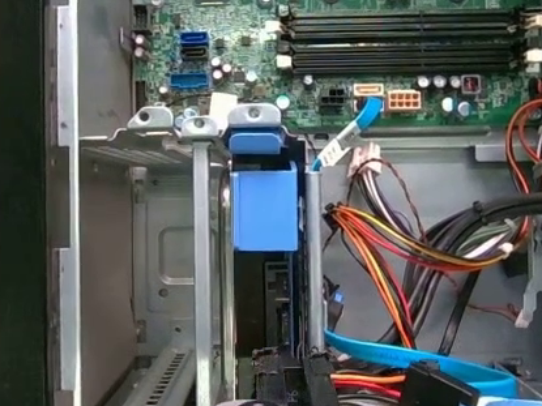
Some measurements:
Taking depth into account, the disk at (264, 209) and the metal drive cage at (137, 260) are 17.9 cm apart.
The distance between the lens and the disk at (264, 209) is 17.1 cm.
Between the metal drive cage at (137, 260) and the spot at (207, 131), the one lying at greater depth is the metal drive cage at (137, 260).
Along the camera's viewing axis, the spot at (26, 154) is 15.4 cm out.
